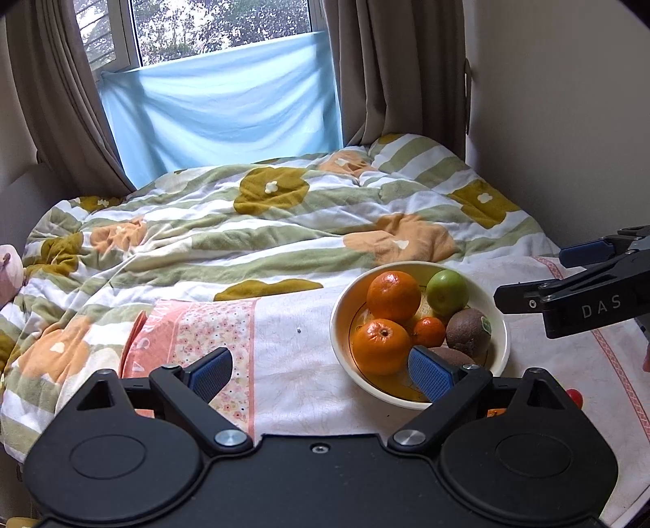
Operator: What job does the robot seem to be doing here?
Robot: Probably picking up or sorting fruit.
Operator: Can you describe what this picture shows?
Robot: Black robot grippers are near a bowl of fruit set on a cloth, with a bed covered in a striped, flowered quilt and a curtained window behind.
Operator: For the log: distance between the cream bowl at column 499, row 349 and the green apple at column 447, row 292 in inches? No need to be exact.
Robot: 3
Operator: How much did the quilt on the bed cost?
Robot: I can't tell the quilt's price from a photo.
Operator: Tell me if the green apple at column 447, row 292 is beyond 7 inches from the camera. Write 1 for yes and 0 for no.
Robot: 1
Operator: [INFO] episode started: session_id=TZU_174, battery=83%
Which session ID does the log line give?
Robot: TZU_174
